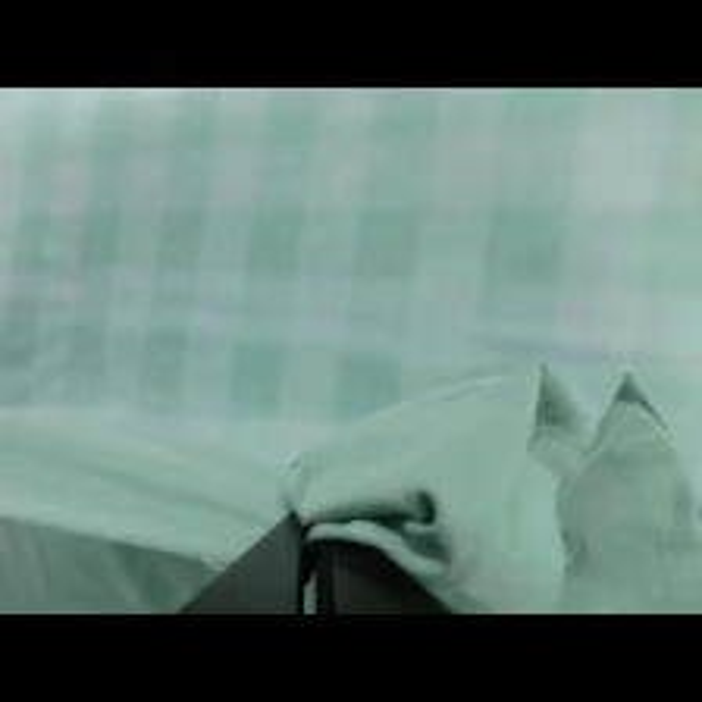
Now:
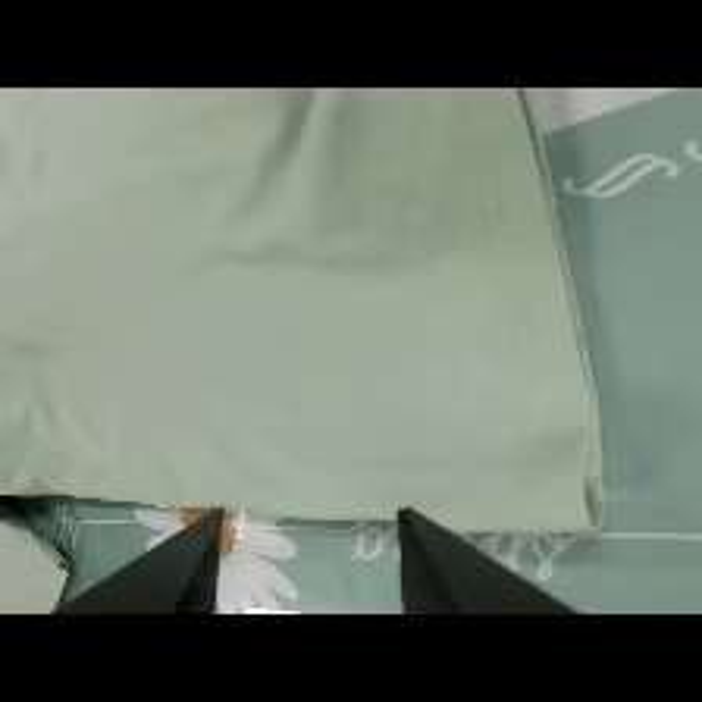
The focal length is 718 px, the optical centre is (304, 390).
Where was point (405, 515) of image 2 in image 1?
on the gripper
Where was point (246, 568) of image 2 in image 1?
out of view
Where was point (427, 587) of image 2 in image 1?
on the gripper
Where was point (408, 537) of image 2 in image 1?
on the gripper
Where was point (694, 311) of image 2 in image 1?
out of view
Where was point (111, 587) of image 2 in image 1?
on the gripper
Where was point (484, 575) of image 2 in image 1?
on the gripper
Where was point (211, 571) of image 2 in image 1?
on the gripper
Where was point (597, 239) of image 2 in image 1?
out of view
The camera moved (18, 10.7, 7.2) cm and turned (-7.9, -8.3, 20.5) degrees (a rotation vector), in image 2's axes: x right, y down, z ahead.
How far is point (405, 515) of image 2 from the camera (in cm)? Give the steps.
In image 1: it moves with the camera, so can't triangulate
Estimated depth: about 19.0 cm
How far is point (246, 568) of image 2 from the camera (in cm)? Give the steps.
In image 1: out of view, so can't triangulate
Estimated depth: about 37.3 cm
